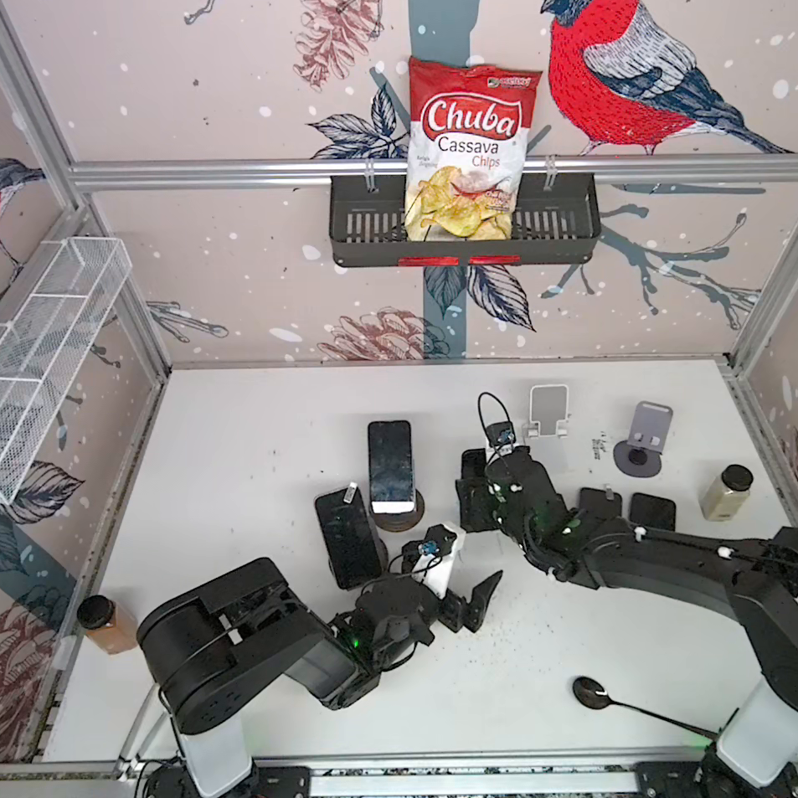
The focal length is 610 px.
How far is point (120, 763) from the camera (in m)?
0.774
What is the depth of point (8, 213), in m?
0.849
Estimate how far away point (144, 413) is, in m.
1.220
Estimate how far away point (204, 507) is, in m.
1.034
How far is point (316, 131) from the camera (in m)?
0.933
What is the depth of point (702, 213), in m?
1.040
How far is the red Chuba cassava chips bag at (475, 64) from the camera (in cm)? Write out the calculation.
Opposite edges: (410, 58), (540, 71)
Real size ≈ 18.1 cm
Size in pixels = sqrt((540 - 410)^2 + (71 - 58)^2) = 131 px
Distance = focal length * real size / size in pixels = 610 * 18.1 / 131 = 84.3 cm
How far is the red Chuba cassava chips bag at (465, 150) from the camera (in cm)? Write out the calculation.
Opposite edges: (454, 237), (476, 62)
Real size ≈ 23.6 cm
Size in pixels = sqrt((476 - 454)^2 + (237 - 62)^2) = 176 px
Distance = focal length * real size / size in pixels = 610 * 23.6 / 176 = 81.8 cm
